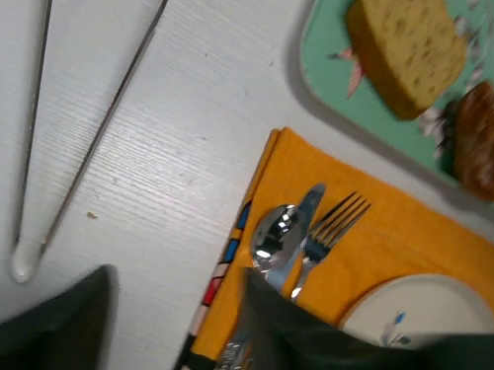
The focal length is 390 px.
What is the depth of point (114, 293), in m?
0.276
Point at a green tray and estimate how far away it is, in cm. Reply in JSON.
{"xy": [481, 13], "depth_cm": 36.6}
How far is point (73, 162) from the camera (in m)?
0.267
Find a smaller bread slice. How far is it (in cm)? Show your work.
Position in the image: (409, 49)
Endpoints: (362, 68), (453, 21)
Apparent span = sqrt((453 - 362)**2 + (68 - 21)**2) = 102 px
Physical span ~ 8.5 cm
Depth = focal length * physical span / apparent span = 390 * 8.5 / 102 = 32.5 cm
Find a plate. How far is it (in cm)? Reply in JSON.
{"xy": [409, 311], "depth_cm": 33.7}
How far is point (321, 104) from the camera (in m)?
0.318
